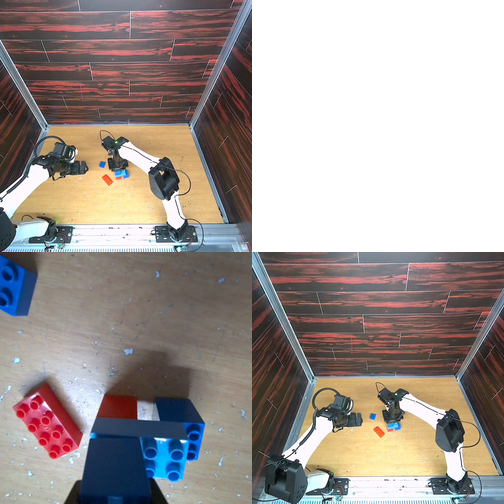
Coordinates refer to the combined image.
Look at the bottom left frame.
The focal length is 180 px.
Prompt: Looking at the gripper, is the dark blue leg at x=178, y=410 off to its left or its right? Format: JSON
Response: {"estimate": "right"}

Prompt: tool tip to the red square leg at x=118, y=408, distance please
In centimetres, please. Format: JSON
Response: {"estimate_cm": 6.3}

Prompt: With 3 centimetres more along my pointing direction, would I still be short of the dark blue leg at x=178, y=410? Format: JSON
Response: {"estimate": true}

